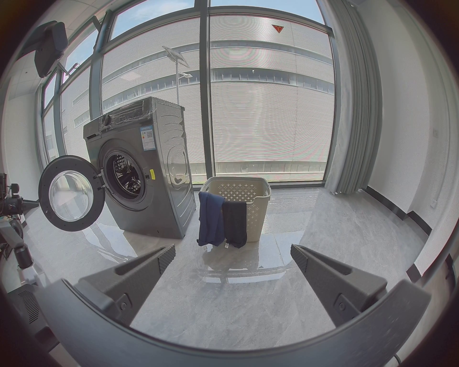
The range from the camera to the basket is 839 millimeters.
The depth at the dark blue cloth is 593 millimeters.
The real-world width of the black garment seen at (235,210) is close to 119 millimeters.
